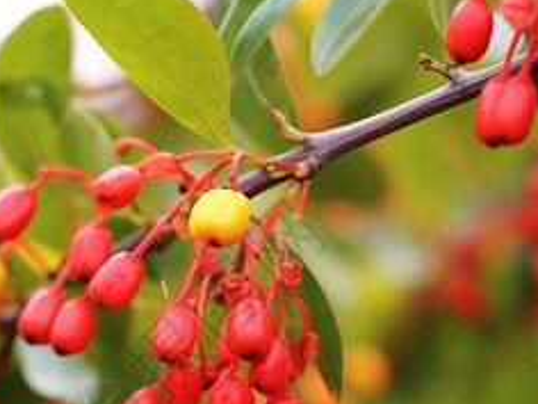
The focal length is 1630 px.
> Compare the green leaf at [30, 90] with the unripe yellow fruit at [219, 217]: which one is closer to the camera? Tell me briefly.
Should be the unripe yellow fruit.
